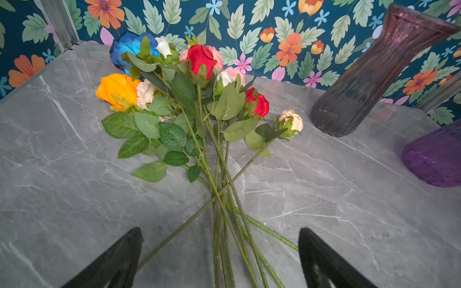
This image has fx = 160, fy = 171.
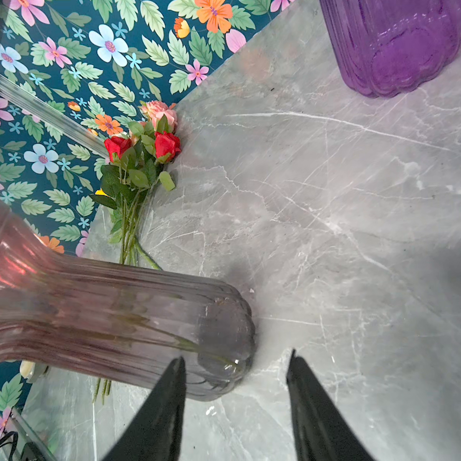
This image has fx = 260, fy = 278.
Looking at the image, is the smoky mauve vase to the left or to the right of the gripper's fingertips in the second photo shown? left
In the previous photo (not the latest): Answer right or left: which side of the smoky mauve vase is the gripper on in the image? left
